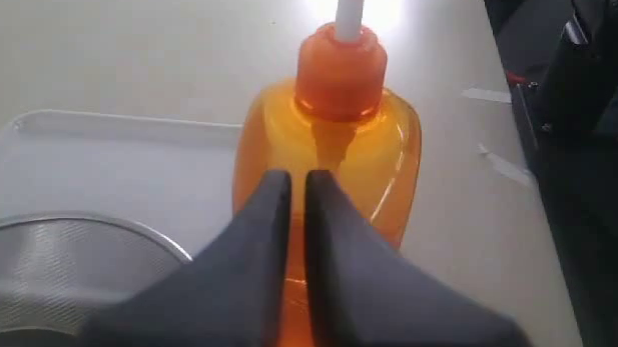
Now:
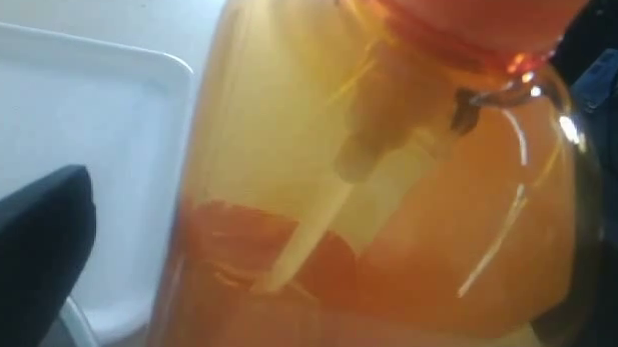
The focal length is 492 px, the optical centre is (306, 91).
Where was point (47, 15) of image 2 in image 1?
[180, 110]
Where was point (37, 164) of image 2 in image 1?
[179, 208]
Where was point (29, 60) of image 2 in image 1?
[171, 141]
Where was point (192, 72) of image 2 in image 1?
hidden
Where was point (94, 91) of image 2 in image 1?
[212, 158]
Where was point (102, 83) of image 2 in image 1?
[217, 152]
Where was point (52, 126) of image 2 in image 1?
[187, 183]
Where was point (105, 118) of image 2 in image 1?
[219, 175]
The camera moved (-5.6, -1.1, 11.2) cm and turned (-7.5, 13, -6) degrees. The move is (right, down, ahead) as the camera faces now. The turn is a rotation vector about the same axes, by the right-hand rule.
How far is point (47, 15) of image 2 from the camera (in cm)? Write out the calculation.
Match in image 1: (180, 110)
Lens distortion: small
With the camera's turn undone = (180, 110) rotated by (7.5, -13, 6) degrees = (52, 23)
Parallax in y = 23 - 15 = 8 px, too small to triangulate
Depth ~ 34.0 cm
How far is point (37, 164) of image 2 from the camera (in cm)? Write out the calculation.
Match in image 1: (179, 208)
Lens distortion: small
With the camera's turn undone = (179, 208) rotated by (7.5, -13, 6) degrees = (45, 128)
Parallax in y = 128 - 164 = -36 px
Pixels from centre = 128 - 91 = 37 px
Depth = (focal length * move down - pixels from centre * move ahead) / parallax = (492 * (-1.1) - 37 * 11.2) / (-36) = (-541.2 - 414.4) / (-36) = -955.6 / (-36) = 26.5 cm
